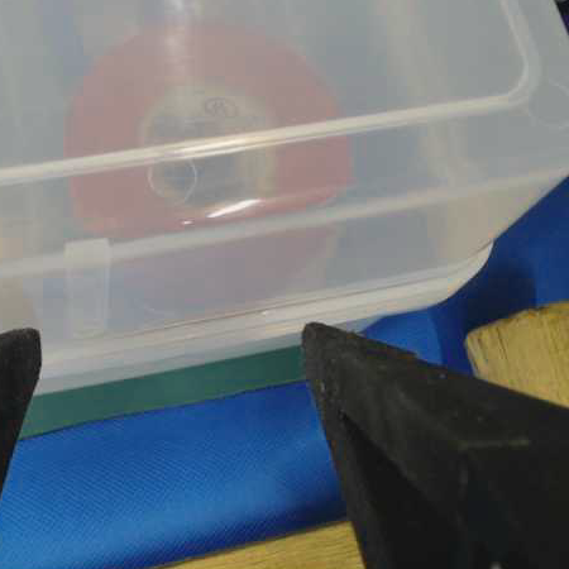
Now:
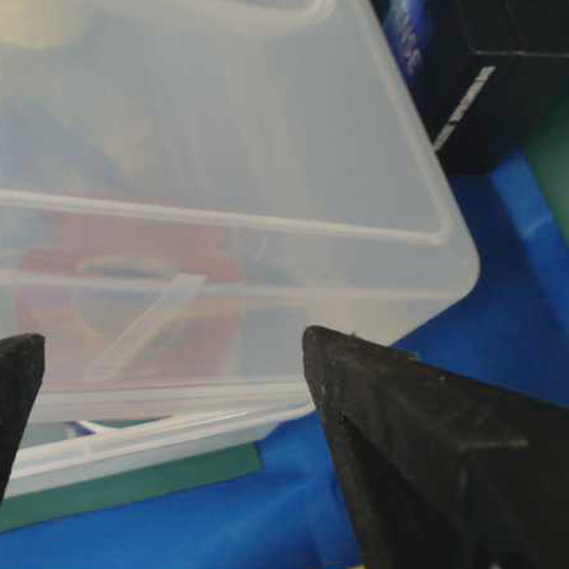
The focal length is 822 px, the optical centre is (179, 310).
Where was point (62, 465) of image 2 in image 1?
[102, 363]
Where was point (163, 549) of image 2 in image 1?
[221, 456]
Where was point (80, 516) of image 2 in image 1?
[122, 416]
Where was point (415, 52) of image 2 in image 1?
out of view
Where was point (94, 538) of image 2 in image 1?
[139, 442]
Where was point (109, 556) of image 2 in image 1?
[157, 464]
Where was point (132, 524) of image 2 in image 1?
[184, 426]
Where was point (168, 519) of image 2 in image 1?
[227, 421]
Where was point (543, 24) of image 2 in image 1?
out of view
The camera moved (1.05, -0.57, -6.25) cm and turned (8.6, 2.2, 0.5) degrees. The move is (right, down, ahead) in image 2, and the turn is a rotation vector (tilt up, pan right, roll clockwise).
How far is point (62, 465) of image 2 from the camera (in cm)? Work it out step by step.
In image 1: (102, 363)
Lens distortion: small
Without the rotation = (102, 363) rotated by (-8.6, -2.2, -0.5) degrees = (69, 490)
Shift in y = 490 - 465 = 25 px
Pixels from centre = 490 - 310 = 180 px
Depth = (focal length · move down - pixels from centre · move ahead) / shift = (822 · (-0.57) - 180 · (-6.25)) / 25 = (-468.54 - (-1125)) / 25 = 656.46 / 25 = 26.3 cm
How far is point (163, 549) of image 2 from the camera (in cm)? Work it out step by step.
In image 1: (221, 456)
Lens distortion: small
Without the rotation = (221, 456) rotated by (-8.6, -2.2, -0.5) degrees = (192, 587)
Shift in y = 587 - 549 = 38 px
Pixels from centre = 587 - 310 = 277 px
Depth = (focal length · move down - pixels from centre · move ahead) / shift = (822 · (-0.57) - 277 · (-6.25)) / 38 = (-468.54 - (-1731.25)) / 38 = 1262.71 / 38 = 33.2 cm
